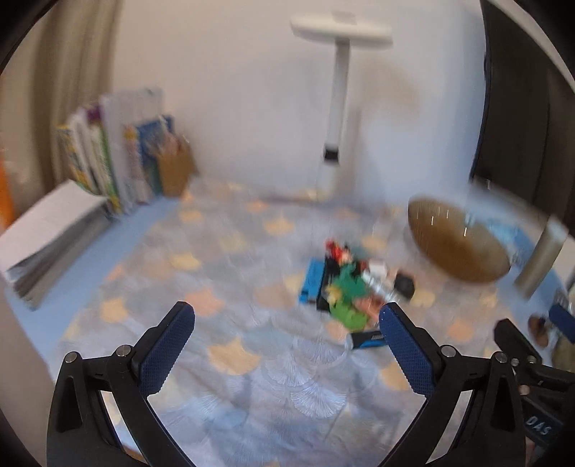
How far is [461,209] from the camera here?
502 millimetres

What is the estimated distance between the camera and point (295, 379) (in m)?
0.200

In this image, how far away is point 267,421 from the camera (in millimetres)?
159

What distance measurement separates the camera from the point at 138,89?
354mm

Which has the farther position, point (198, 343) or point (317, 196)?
point (317, 196)

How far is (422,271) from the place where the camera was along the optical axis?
1.144ft

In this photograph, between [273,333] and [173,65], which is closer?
[273,333]

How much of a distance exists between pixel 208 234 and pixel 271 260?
5.54 inches

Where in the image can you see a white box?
[47, 237]

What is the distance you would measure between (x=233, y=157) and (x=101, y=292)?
44.3cm

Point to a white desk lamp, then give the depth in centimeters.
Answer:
(338,108), 36.7 centimeters

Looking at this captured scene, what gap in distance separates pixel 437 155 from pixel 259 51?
19.97 inches

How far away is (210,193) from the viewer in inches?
19.99

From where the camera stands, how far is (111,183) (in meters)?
0.387

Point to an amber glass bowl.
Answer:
[456, 241]

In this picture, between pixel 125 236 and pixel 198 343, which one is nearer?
pixel 198 343

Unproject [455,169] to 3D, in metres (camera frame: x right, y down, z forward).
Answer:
(0.462, -0.190, 0.445)

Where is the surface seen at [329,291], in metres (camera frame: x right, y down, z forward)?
(0.056, 0.065, 0.272)

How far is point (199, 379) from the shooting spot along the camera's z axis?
18.8cm

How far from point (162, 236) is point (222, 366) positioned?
285mm
